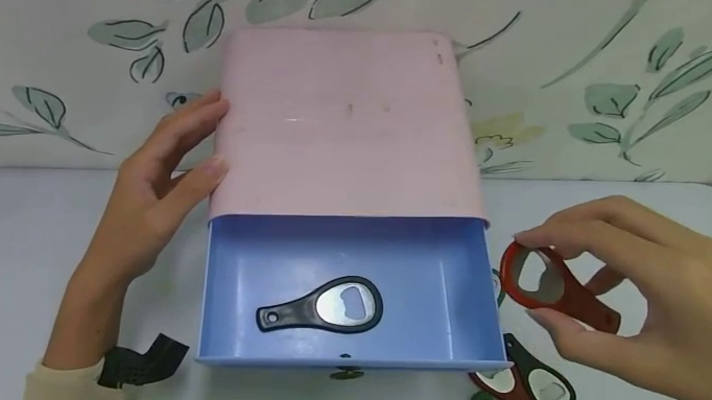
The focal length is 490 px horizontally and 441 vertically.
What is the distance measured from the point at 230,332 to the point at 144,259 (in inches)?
3.26

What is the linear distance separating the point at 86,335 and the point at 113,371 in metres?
0.040

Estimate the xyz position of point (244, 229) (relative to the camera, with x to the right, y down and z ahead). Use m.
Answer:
(-0.084, 0.024, 0.362)

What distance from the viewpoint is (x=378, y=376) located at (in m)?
0.483

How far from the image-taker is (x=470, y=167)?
1.219 ft

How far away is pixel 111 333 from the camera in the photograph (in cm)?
34.9

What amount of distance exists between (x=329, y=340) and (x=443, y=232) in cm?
12.7

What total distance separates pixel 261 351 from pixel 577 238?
207mm

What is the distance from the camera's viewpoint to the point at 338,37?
0.410 meters

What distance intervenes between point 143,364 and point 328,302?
0.149m

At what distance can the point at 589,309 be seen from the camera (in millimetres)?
321

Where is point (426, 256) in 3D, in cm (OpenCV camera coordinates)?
(5.3, 4.8, 38.5)

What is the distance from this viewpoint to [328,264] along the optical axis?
37.1 cm

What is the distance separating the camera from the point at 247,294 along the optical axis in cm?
34.7

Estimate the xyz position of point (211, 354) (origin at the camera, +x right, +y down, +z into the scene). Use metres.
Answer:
(-0.099, 0.117, 0.320)

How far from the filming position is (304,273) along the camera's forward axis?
364 mm

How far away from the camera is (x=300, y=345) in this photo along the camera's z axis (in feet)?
1.098
